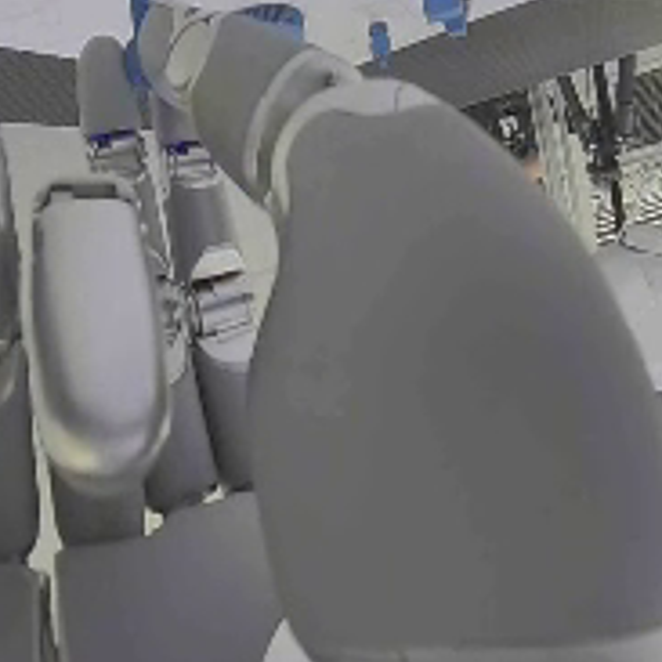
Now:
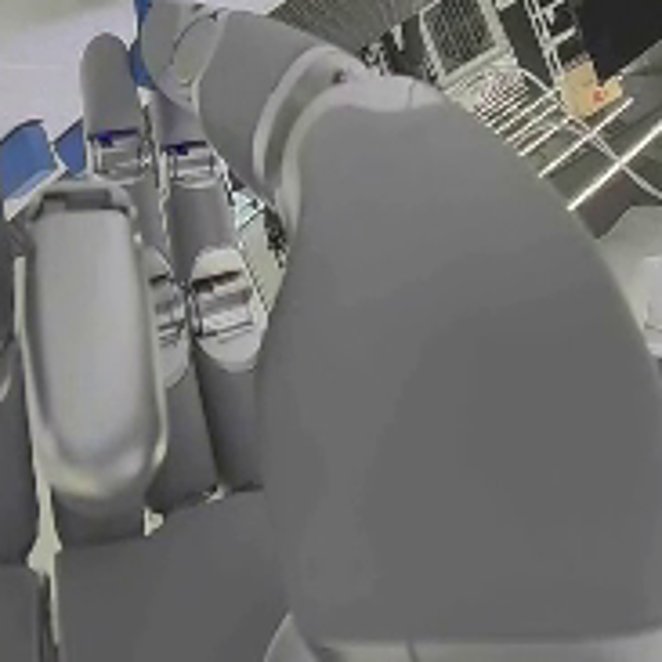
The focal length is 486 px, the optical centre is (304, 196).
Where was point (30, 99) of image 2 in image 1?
out of view
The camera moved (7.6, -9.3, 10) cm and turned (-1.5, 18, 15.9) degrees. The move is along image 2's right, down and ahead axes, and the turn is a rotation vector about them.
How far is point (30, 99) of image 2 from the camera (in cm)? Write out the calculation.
Same point in image 1: out of view, so can't triangulate
Depth: about 15.4 cm
